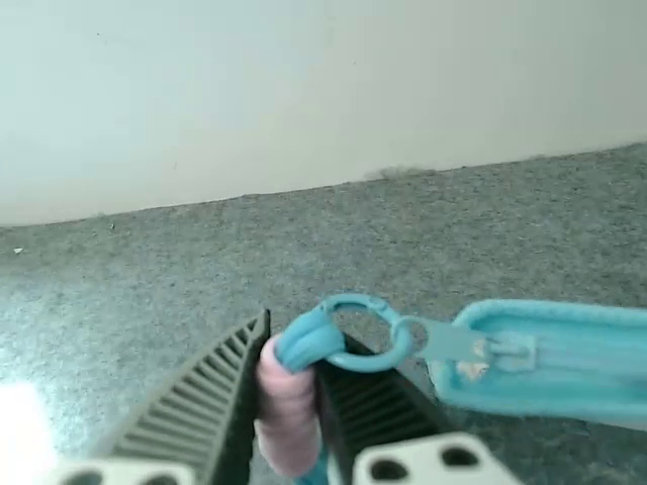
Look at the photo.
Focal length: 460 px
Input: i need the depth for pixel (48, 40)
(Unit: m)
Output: Approx. 0.449 m.
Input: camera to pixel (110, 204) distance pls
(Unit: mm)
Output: Approx. 548 mm.
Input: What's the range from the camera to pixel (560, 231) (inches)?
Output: Approx. 15.2 in.
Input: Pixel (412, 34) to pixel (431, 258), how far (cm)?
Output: Approx. 21.2 cm.
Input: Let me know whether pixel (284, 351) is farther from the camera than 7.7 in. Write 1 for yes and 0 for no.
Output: 0
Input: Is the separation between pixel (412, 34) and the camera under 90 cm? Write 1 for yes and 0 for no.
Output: 1
